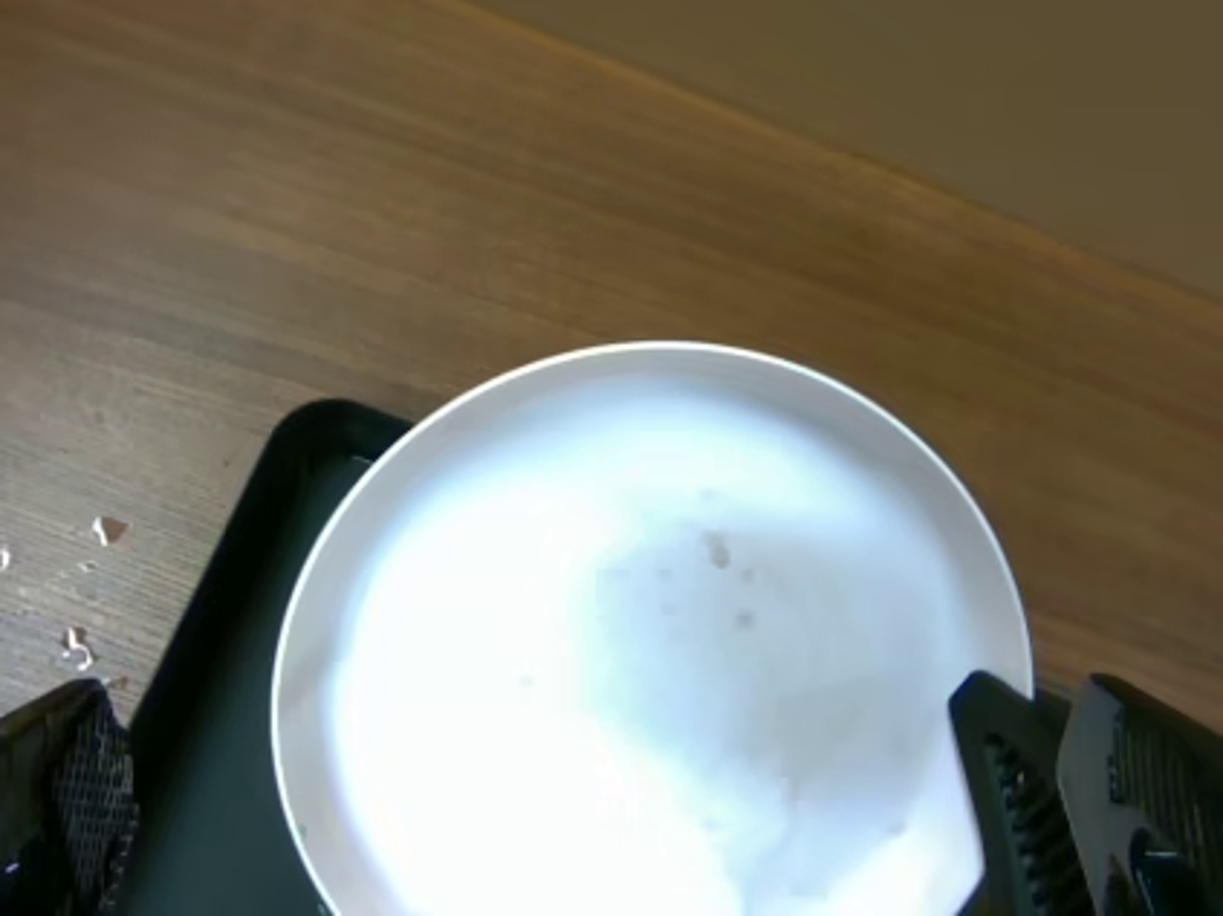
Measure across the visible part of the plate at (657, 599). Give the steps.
Physical span ~ 18.4 cm
Edge pixels: (284, 629), (1024, 629)
Span in the image = 1024 - 284 = 740 px
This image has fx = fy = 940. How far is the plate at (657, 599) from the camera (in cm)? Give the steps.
Depth = focal length * physical span / span in the image = 940 * 18.4 / 740 = 23.4 cm
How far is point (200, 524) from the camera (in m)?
0.374
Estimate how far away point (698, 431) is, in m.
0.237
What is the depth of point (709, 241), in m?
0.491
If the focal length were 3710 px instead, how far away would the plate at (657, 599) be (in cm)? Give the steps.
Depth = focal length * physical span / span in the image = 3710 * 18.4 / 740 = 92.2 cm
